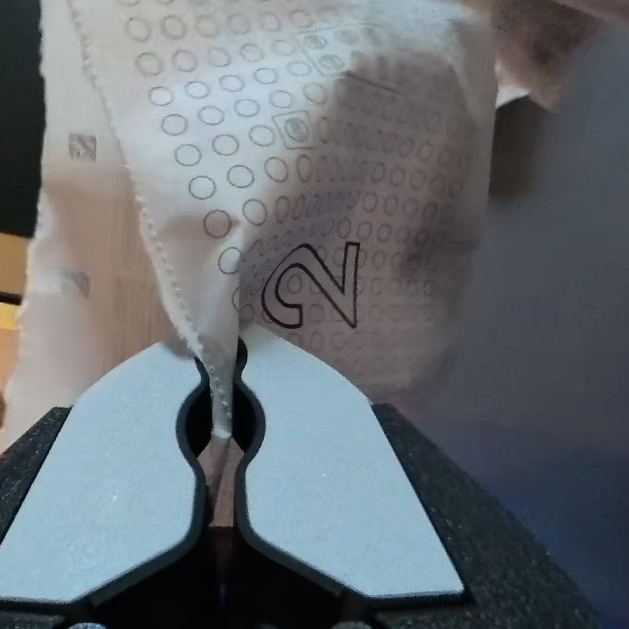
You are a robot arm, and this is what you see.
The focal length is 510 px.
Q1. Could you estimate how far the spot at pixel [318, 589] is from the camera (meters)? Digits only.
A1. 0.064

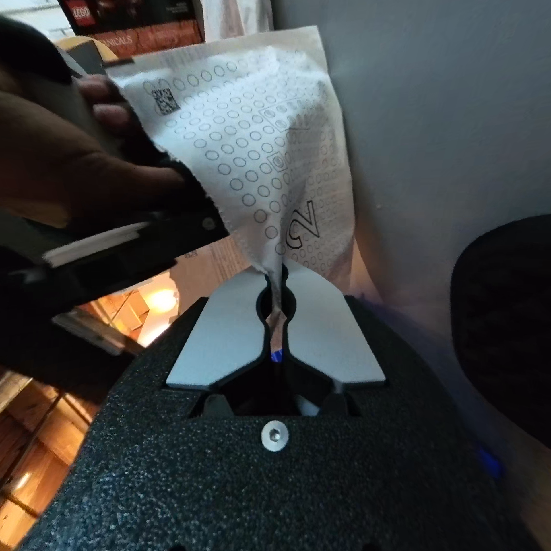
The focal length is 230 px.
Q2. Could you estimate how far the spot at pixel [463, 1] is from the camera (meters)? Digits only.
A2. 0.098

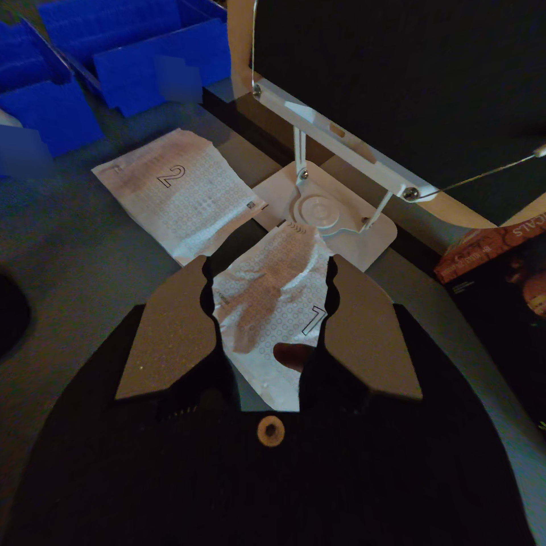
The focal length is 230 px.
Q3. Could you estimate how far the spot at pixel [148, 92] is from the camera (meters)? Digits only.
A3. 0.437

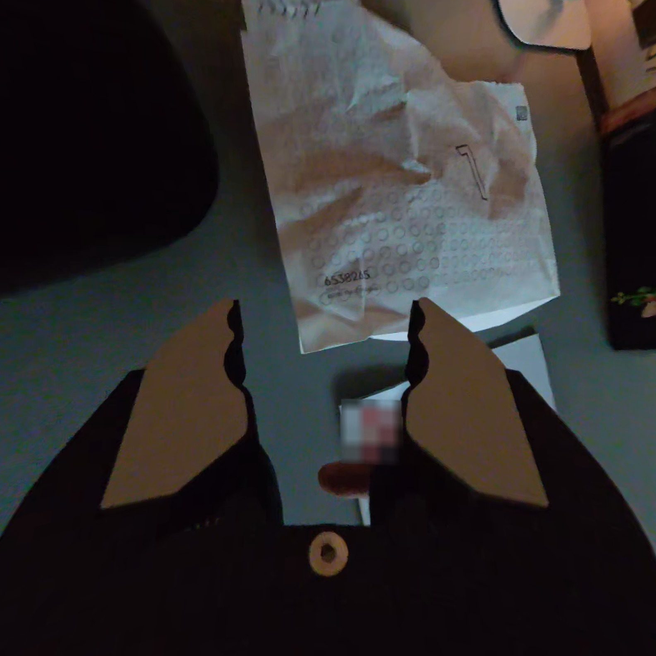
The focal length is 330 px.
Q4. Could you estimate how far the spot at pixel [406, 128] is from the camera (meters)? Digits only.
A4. 0.175

